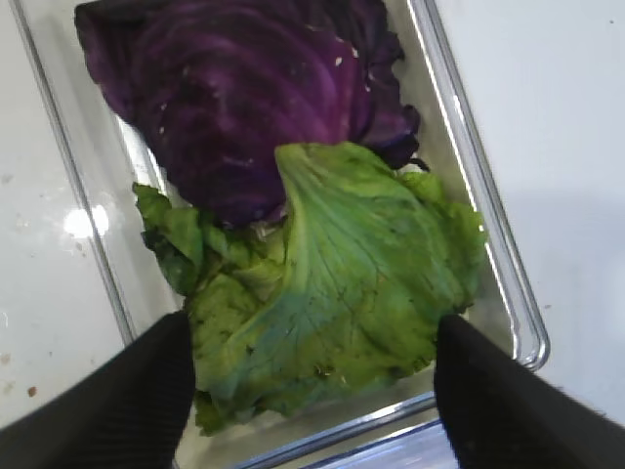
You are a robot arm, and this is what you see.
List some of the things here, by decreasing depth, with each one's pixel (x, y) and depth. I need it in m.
1. metal tray: [103, 155]; 0.205 m
2. green lettuce leaf: [364, 279]; 0.186 m
3. green lettuce leaf: [175, 236]; 0.184 m
4. purple cabbage: [212, 88]; 0.165 m

